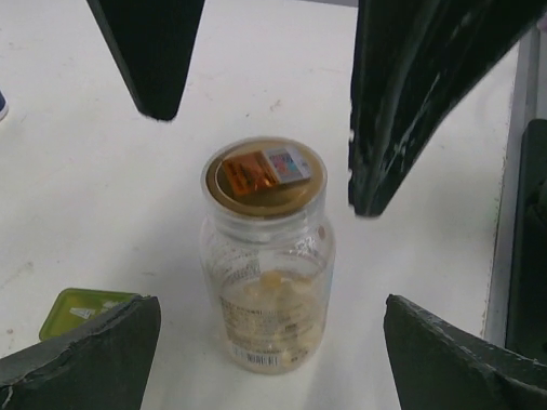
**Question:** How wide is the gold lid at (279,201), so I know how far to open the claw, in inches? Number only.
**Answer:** 1.5

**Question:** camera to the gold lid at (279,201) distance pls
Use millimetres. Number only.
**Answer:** 125

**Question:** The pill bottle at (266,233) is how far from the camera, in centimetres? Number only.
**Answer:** 12.6

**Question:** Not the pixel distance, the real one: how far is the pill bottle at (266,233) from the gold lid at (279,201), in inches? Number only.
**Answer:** 0.4

